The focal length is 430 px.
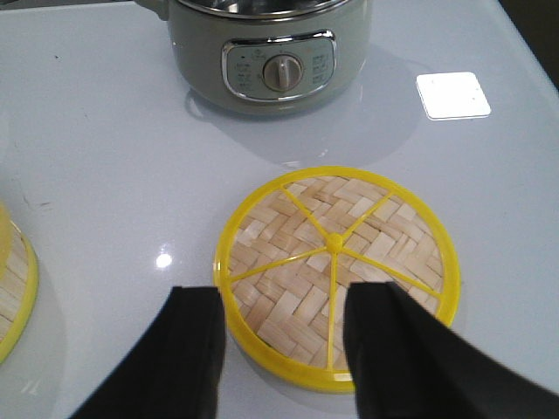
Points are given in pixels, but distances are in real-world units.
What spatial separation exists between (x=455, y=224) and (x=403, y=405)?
1.305ft

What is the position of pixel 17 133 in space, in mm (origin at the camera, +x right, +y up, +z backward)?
(-319, 82, -534)

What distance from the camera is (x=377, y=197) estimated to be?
1.389ft

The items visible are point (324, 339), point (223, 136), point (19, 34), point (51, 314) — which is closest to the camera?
point (324, 339)

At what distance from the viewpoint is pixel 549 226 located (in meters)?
0.432

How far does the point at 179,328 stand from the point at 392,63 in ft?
1.875

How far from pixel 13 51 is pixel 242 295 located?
533 millimetres

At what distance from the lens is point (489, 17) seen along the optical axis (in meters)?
0.647

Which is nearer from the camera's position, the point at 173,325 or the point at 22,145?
the point at 173,325

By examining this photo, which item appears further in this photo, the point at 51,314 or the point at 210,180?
the point at 210,180

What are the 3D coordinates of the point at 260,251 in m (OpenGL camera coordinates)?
(-0.015, -0.048, -0.392)

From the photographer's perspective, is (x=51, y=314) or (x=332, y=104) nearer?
(x=51, y=314)

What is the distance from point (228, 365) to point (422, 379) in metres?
0.313

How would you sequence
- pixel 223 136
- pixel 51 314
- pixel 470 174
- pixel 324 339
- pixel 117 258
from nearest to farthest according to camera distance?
pixel 324 339
pixel 51 314
pixel 117 258
pixel 470 174
pixel 223 136

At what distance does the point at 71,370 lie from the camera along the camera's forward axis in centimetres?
36.5

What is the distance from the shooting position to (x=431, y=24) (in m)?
0.639

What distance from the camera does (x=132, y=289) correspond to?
0.407 m

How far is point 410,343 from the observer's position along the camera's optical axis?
85 millimetres

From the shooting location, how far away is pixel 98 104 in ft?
1.839

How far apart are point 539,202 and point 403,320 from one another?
17.11 inches

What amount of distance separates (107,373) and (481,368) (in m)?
0.360

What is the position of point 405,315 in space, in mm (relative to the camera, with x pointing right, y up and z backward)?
(27, -24, -91)

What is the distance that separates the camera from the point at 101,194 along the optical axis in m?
0.475
